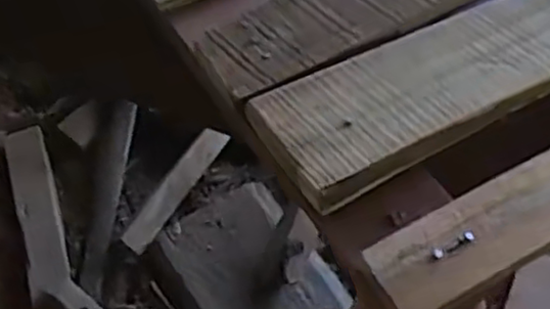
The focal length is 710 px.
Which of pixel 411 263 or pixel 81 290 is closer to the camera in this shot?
pixel 411 263

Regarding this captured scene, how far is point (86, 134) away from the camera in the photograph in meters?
1.24

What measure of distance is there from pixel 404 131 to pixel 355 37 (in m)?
0.07

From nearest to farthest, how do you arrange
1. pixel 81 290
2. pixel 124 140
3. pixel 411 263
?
pixel 411 263 < pixel 81 290 < pixel 124 140

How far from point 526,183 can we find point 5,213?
988 millimetres

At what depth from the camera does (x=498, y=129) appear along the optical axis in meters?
0.39

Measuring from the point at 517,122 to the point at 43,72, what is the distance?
1023 mm

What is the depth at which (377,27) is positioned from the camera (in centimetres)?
40.1

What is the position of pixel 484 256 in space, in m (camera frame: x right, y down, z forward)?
(0.094, 0.046, 0.321)

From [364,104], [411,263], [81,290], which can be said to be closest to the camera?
[411,263]

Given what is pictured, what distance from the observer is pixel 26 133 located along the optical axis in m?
1.23

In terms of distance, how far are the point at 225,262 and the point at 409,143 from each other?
79.6cm

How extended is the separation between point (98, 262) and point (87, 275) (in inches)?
1.17

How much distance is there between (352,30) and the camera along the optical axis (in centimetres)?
40.3

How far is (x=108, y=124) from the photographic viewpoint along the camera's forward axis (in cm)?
124.6

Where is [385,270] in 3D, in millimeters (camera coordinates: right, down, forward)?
(50, 52, 321)

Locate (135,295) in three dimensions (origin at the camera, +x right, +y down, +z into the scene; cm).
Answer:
(-21.7, 21.9, 109.7)

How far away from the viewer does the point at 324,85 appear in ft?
1.24

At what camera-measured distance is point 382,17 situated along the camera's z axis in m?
0.41

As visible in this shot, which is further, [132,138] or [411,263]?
[132,138]

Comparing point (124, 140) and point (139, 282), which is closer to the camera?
point (139, 282)

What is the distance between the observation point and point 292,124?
362 mm

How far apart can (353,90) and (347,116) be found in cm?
1.8
